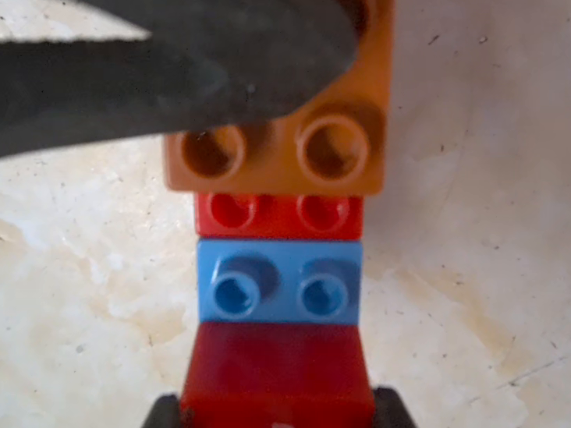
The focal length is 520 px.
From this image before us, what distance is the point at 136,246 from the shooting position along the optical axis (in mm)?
187

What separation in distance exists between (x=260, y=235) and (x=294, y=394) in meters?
0.026

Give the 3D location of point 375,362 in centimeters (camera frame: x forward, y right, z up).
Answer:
(20.2, 3.3, -4.9)

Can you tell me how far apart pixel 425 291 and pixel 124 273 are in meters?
0.107

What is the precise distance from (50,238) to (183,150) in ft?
0.426

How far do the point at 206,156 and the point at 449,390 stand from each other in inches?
6.34

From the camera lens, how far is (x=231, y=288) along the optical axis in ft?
0.328

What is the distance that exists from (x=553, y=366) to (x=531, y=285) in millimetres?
32

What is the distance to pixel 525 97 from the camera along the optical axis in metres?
0.167

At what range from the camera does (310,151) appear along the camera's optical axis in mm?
77

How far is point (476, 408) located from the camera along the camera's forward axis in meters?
0.209

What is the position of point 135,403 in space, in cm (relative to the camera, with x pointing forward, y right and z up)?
(21.1, -5.8, -6.6)

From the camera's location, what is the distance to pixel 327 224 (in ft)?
0.309

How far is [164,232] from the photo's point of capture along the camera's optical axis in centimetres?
18.5

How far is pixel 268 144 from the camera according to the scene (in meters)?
0.078

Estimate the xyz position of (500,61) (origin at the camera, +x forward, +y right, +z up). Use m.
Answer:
(0.163, 0.067, 0.046)

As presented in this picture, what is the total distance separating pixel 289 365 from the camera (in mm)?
94

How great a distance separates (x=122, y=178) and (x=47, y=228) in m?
0.034
